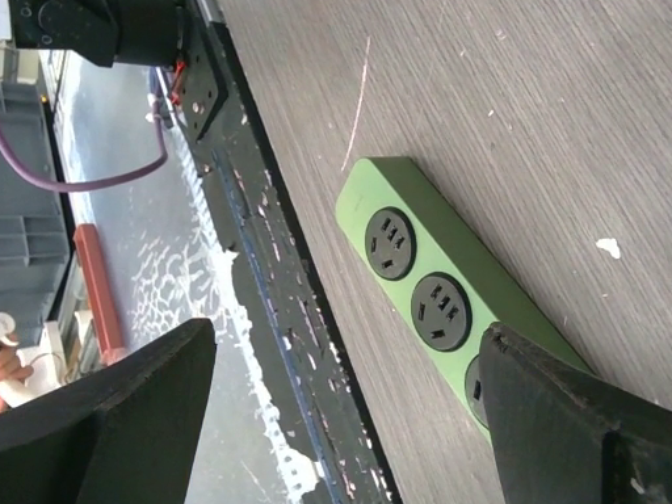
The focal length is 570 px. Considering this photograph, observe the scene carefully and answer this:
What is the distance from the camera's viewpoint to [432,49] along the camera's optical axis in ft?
0.942

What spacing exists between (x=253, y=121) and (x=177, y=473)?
365 millimetres

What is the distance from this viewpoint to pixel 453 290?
0.812 feet

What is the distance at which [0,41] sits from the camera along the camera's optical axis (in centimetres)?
43.5

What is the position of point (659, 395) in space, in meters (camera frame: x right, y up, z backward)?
(0.122, -0.054, -0.207)

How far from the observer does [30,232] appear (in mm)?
1066

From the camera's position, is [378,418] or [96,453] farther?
[378,418]

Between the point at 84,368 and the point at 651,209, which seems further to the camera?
the point at 84,368

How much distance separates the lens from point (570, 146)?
23.0 centimetres

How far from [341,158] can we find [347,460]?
20.0 cm

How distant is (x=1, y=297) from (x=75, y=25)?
835 mm

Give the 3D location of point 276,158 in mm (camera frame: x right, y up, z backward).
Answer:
(-45, 71, -438)

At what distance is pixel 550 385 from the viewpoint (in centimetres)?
9.6

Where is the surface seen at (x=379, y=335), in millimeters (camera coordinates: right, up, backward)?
(27, -50, -340)

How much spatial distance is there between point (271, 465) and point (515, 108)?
1.142ft

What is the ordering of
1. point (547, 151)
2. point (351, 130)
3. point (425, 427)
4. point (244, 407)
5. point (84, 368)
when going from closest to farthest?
point (547, 151) → point (425, 427) → point (351, 130) → point (244, 407) → point (84, 368)

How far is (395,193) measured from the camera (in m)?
0.276

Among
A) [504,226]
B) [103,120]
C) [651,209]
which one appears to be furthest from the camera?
[103,120]

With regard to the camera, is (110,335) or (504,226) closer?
(504,226)

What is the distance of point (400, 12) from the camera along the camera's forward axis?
0.302 meters

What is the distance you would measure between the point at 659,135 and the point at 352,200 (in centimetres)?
14.9

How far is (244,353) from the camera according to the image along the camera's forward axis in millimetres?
483

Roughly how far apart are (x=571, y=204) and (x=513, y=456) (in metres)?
0.143
